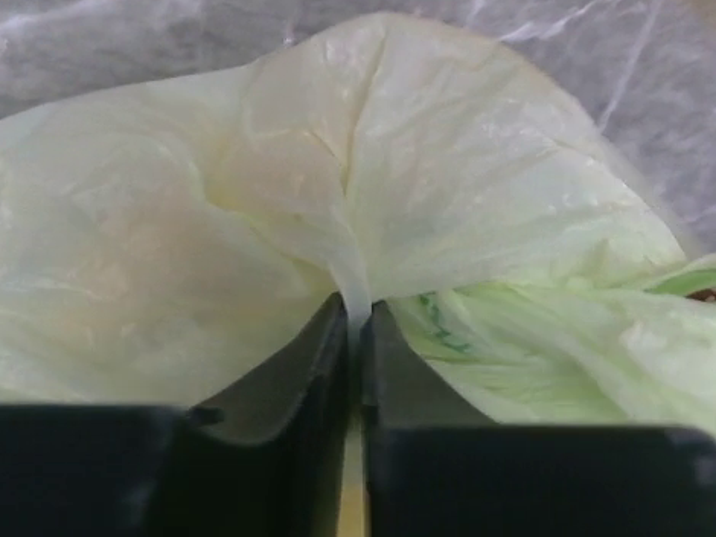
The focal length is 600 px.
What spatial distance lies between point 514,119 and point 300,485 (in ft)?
0.48

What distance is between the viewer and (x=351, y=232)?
0.16m

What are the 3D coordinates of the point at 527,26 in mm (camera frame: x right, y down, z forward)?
(81, -115, 276)

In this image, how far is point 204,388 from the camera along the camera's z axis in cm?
17.6

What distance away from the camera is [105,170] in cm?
17.9

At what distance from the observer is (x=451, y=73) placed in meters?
0.18

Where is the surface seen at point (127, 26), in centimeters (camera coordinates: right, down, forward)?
(-7.5, -7.8, 19.1)

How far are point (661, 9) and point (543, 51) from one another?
0.10 m

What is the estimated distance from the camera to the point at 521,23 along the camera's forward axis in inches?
10.76

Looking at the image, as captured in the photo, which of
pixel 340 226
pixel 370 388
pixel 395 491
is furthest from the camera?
pixel 340 226

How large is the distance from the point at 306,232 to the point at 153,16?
9.5 centimetres

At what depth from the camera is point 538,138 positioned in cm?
18.0

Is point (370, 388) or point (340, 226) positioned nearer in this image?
point (370, 388)

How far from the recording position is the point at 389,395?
0.282ft

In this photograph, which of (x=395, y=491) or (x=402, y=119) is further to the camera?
(x=402, y=119)

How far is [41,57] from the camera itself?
0.18m

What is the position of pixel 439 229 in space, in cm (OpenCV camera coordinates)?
(2.4, -1.1, 17.1)

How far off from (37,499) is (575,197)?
17.5 centimetres

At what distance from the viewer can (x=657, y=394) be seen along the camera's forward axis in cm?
16.4

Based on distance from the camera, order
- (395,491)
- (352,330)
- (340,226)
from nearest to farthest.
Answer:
(395,491) → (352,330) → (340,226)

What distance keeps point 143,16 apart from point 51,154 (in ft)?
0.18

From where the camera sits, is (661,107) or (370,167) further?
(661,107)

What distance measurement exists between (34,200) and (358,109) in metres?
0.10
